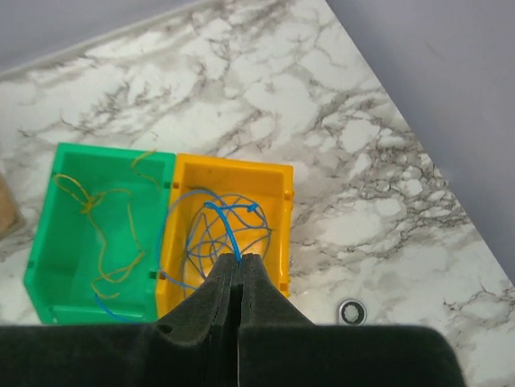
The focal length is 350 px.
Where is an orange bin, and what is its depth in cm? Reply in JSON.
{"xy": [264, 183], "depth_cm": 37.3}
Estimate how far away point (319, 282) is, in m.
0.41
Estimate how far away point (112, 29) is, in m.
0.48
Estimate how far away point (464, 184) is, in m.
0.44
